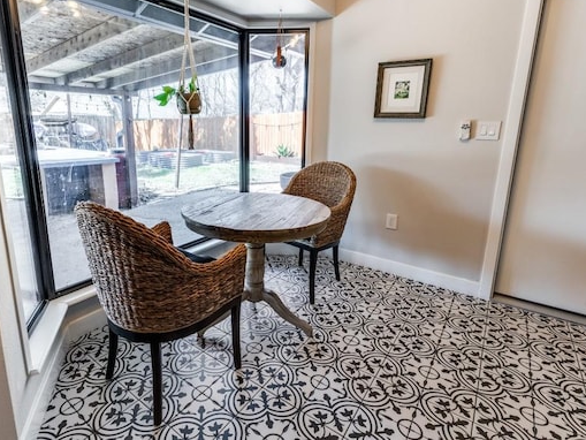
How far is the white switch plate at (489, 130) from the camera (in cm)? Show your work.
Opposite edges: (474, 130), (500, 130)
Physical size ≈ 16.7 cm
Size in the image = 500 − 474 = 26 px
Focal length ≈ 330 px
Depth = focal length × physical size / size in the image = 330 × 16.7 / 26 = 212.0 cm
